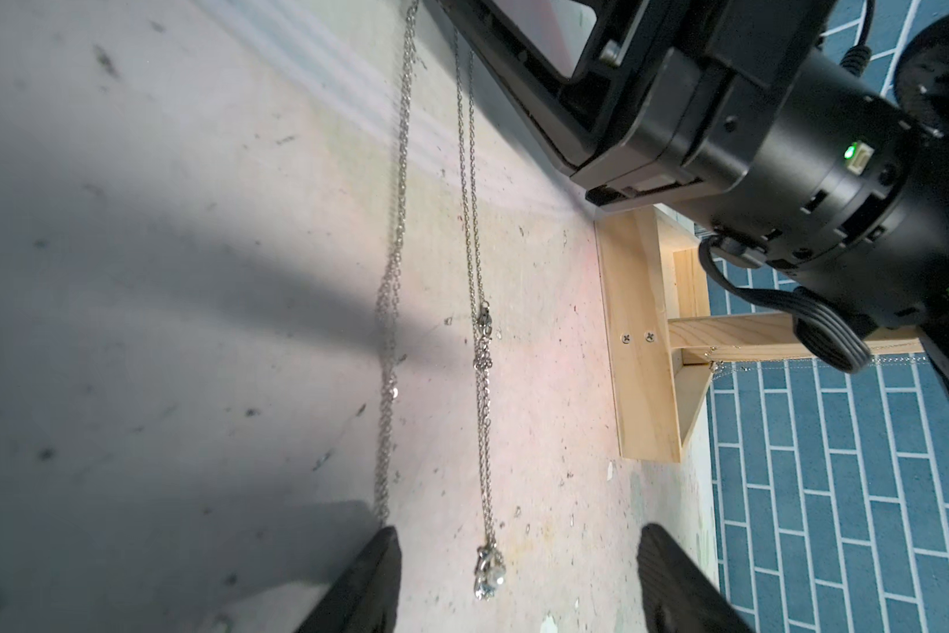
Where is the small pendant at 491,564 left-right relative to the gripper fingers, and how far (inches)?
I'd say 0.4 inches left.

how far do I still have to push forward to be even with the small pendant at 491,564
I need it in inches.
Close to 0.8 inches.

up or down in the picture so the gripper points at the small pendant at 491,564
Go down.

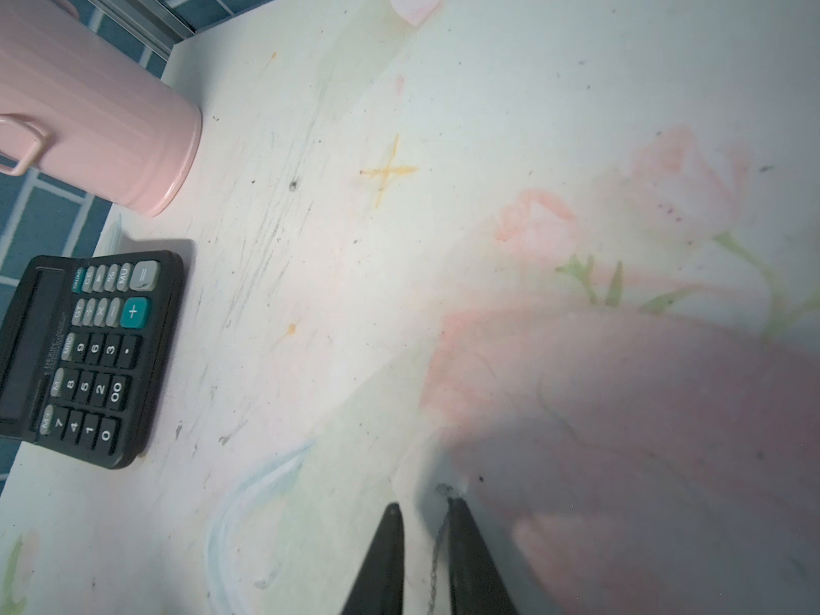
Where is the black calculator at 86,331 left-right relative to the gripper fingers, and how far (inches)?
I'd say 8.5 inches left.

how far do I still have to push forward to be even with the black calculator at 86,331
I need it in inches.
Close to 5.1 inches.

